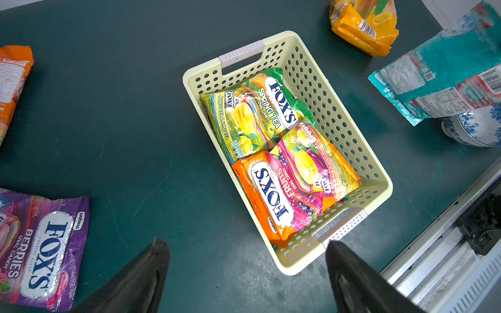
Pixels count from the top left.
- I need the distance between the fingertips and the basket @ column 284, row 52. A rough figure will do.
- 0.32m.
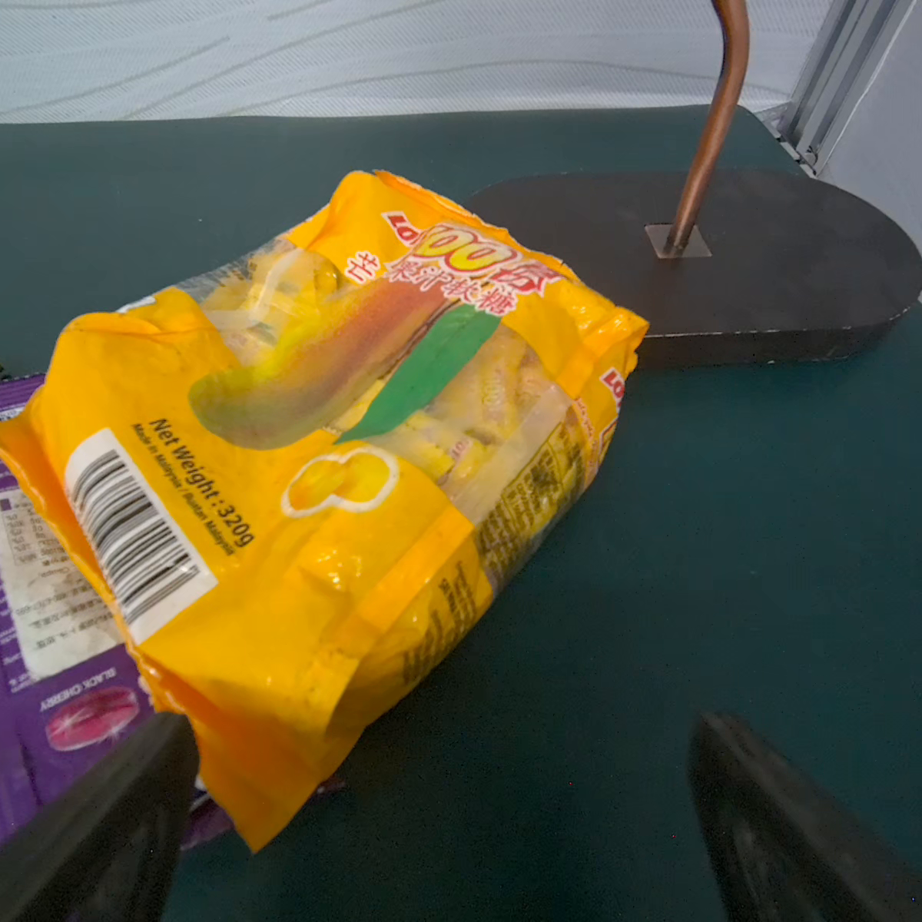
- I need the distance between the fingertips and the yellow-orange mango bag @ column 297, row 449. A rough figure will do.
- 0.08m.
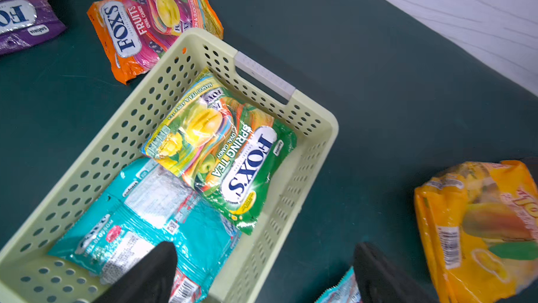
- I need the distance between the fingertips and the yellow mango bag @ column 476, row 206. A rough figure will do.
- 0.29m.
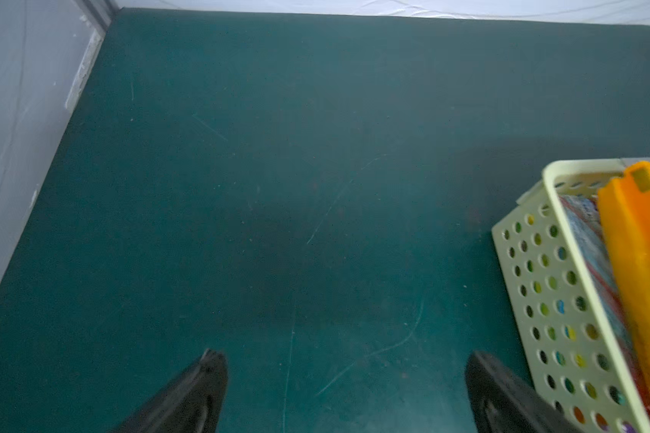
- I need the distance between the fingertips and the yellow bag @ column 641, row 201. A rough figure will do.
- 0.18m.
